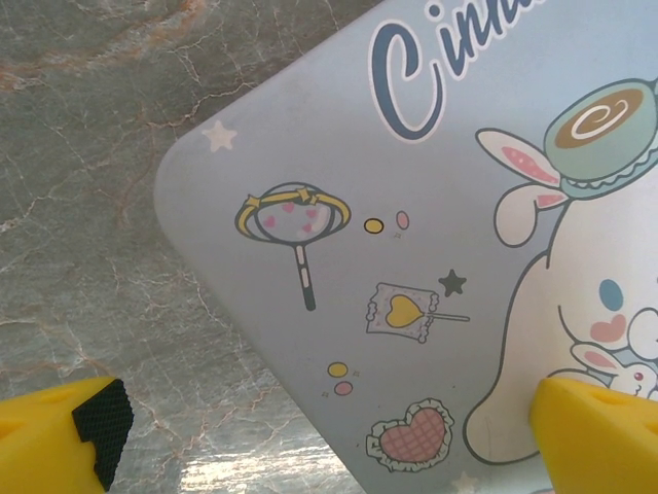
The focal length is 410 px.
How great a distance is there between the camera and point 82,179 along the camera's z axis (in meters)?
0.14

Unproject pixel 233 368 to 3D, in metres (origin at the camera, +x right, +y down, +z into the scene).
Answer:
(-0.034, 0.046, 0.155)

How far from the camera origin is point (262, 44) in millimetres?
150

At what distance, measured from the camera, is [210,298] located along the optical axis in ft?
0.50

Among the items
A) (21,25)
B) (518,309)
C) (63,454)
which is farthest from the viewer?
(21,25)

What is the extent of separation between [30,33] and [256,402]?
0.15m

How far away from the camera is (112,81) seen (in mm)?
142

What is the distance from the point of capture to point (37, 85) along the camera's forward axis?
0.14 metres

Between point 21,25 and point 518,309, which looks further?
point 21,25

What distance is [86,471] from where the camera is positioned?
0.262 ft

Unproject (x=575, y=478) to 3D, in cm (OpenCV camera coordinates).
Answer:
(5.0, 4.6, 8.0)

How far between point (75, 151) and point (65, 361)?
75 millimetres

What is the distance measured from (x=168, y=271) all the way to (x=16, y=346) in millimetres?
58

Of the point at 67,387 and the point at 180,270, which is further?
the point at 180,270

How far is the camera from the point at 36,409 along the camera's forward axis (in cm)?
7.4

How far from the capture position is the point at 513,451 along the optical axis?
0.10 metres

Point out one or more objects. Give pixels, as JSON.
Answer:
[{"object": "tin", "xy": [340, 207]}]

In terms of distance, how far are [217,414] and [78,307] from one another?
2.54 inches
